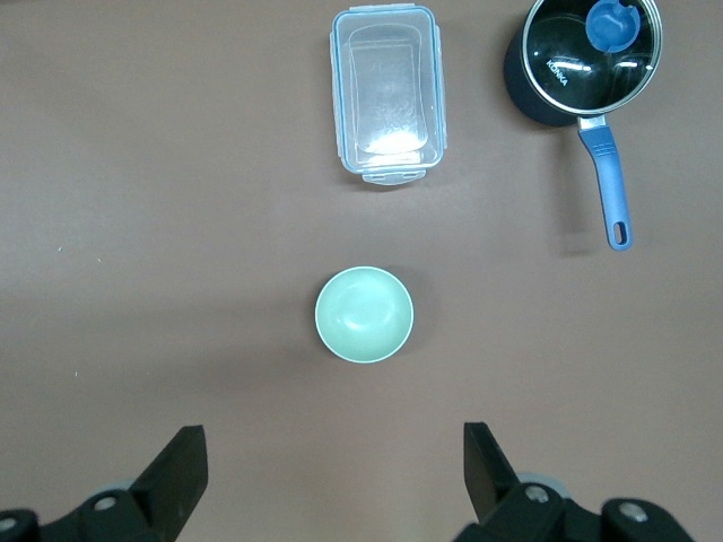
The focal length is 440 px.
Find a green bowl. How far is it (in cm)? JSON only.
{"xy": [365, 309], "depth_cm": 63.3}
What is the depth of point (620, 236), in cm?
55.3
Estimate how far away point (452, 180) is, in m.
0.622
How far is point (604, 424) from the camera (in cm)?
65.2
